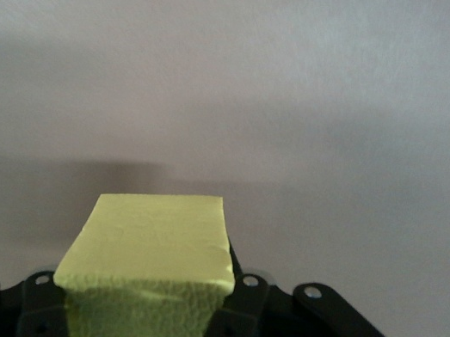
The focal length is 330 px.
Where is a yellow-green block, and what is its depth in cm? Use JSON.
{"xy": [145, 272], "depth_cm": 10.8}
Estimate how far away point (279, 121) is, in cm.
22.3
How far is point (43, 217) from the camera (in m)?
0.23
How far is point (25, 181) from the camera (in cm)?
22.7
